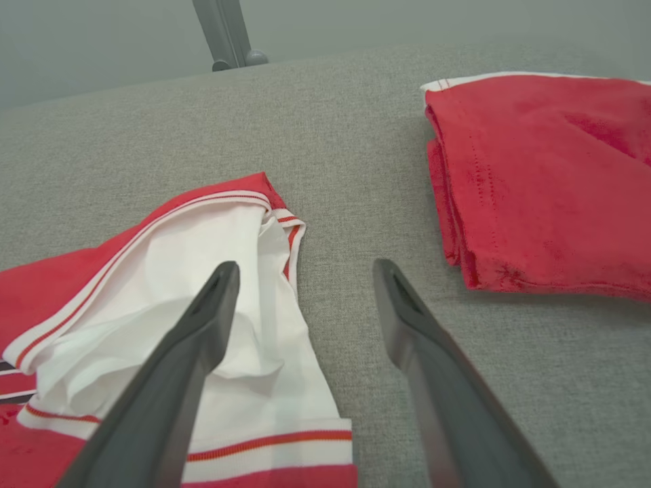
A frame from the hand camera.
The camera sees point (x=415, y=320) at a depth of 3 inches.
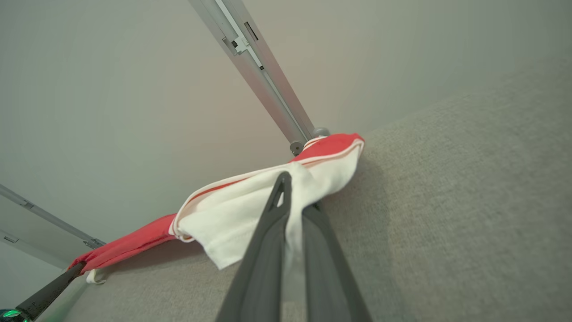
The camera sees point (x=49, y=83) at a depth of 18 inches.
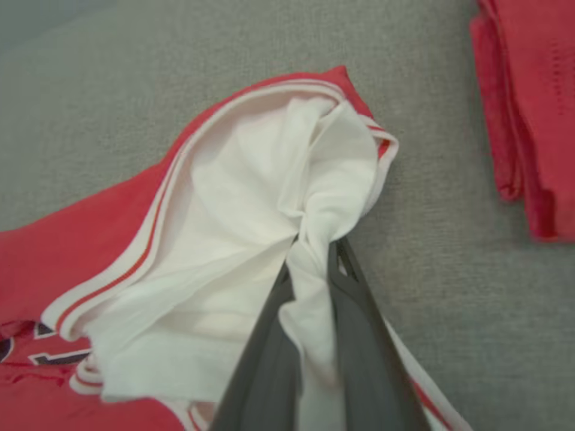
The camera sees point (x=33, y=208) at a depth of 7 inches.
